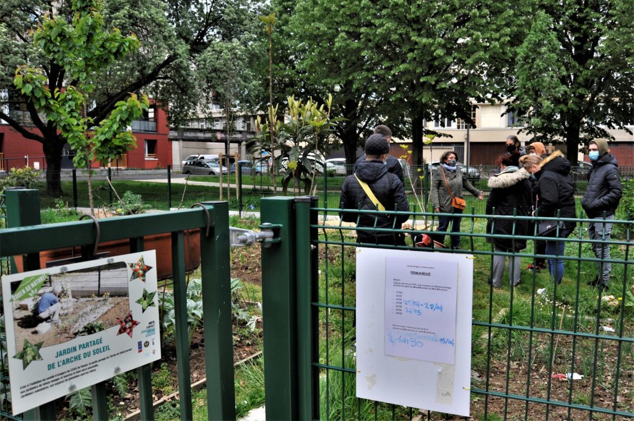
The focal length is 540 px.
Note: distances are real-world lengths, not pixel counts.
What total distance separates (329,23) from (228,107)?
19.7 feet

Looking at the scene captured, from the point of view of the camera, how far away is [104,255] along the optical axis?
5.86ft

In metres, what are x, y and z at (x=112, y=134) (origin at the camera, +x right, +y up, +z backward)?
(-2.57, 0.96, -6.82)

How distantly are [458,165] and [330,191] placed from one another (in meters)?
6.43

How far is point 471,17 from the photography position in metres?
21.6

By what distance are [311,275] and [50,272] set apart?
126 centimetres

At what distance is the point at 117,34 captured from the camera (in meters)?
7.00

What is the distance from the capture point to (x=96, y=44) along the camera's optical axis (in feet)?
22.4

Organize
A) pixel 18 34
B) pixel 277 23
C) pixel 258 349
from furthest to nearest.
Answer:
pixel 277 23, pixel 18 34, pixel 258 349

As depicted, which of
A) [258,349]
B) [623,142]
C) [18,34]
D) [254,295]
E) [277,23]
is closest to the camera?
[258,349]

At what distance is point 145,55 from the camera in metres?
19.1

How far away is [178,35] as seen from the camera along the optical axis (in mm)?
21812

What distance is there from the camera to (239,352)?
4.47 m

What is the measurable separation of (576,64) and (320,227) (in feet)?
80.2

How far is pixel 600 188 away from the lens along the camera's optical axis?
6.48m

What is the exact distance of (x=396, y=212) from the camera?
7.23 feet

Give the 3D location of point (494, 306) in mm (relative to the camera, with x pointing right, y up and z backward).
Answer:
(1731, -937, -5277)

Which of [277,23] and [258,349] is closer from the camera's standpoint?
[258,349]

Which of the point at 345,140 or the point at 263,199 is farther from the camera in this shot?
the point at 345,140

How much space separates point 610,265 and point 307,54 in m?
21.9

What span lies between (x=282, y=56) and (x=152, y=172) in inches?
520

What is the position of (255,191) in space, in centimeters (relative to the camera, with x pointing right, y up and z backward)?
(-180, 56, -1583)

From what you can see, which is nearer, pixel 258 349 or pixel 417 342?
pixel 417 342
